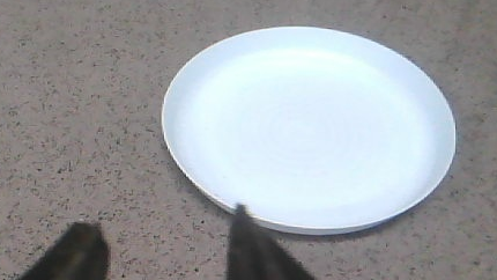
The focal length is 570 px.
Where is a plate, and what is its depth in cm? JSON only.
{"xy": [310, 125], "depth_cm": 38.5}
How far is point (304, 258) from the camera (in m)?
0.32
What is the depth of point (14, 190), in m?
0.36
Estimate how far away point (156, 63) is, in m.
0.44
